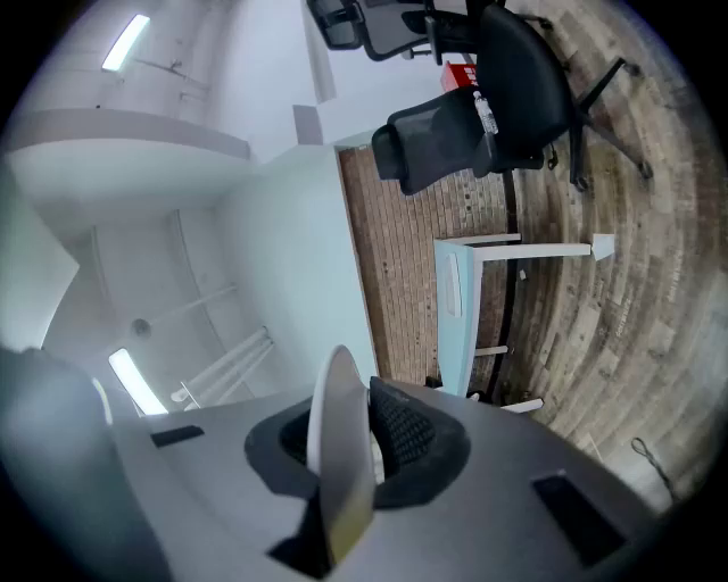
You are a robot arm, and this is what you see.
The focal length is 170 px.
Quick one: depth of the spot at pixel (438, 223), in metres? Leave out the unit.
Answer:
1.282
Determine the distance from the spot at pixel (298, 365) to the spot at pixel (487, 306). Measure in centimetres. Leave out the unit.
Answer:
224.3
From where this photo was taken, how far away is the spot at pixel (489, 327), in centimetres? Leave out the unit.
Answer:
143.5
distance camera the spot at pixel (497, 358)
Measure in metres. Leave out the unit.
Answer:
1.484
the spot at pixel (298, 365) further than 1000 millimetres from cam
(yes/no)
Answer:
yes
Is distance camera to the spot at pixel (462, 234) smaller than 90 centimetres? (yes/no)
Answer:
no
